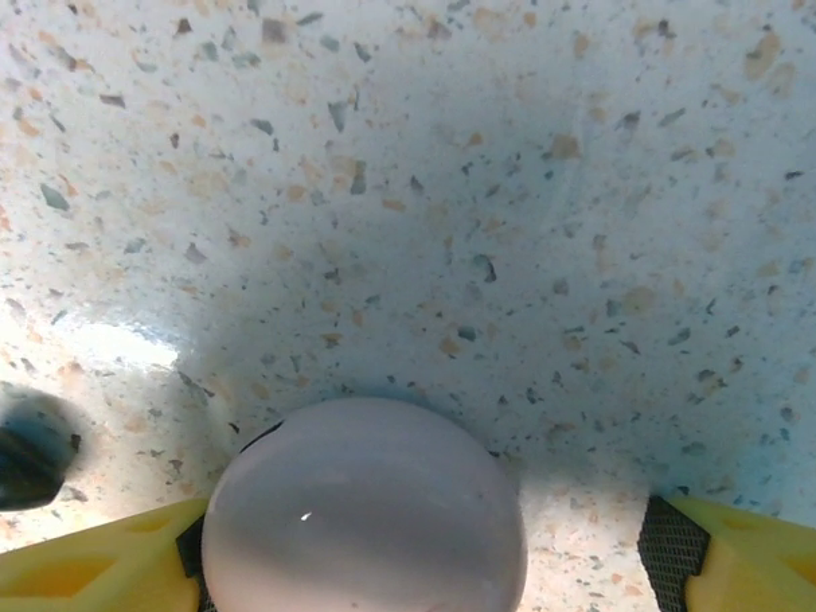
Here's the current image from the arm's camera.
Input: Which side of the fingers is the closed pale pink charging case near (363, 525) on, and how far over?
Output: 1.0 centimetres to the left.
Input: How far back from the lens is the closed pale pink charging case near (363, 525)?
Output: 7.0 centimetres.
